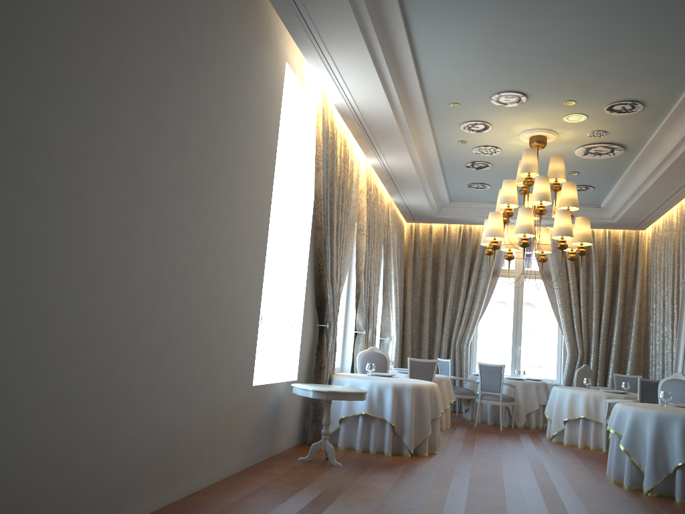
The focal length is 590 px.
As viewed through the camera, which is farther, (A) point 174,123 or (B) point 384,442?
(B) point 384,442

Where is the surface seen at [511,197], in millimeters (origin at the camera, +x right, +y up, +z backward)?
(2232, 782, -7839)

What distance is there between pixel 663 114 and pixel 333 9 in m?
4.56

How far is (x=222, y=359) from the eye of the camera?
498cm

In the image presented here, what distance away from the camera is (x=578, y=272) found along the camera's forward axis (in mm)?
12643

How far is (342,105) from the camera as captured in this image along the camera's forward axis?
7138 millimetres

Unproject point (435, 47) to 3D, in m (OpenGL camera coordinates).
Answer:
(0.96, 2.16, -6.10)

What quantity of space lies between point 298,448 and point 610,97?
5441 millimetres

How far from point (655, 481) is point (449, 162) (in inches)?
220

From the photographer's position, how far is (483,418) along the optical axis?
36.3ft

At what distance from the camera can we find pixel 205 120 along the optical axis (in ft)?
14.7

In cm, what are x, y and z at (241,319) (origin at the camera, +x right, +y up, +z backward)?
(-90, -56, -533)

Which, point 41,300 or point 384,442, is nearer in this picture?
point 41,300

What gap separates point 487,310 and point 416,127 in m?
12.4

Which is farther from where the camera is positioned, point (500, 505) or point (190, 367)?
point (500, 505)

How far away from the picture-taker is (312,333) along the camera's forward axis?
7.49 metres

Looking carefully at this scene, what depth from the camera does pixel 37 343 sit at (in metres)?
2.94

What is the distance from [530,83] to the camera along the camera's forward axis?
672cm

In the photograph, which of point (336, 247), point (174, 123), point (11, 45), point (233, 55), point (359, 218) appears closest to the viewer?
point (11, 45)

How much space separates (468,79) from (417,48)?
2.95 ft

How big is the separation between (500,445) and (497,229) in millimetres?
3098

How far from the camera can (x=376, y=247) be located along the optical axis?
10278 mm

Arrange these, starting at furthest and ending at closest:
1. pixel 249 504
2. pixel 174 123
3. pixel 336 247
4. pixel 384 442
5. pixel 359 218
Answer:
pixel 359 218 → pixel 336 247 → pixel 384 442 → pixel 249 504 → pixel 174 123
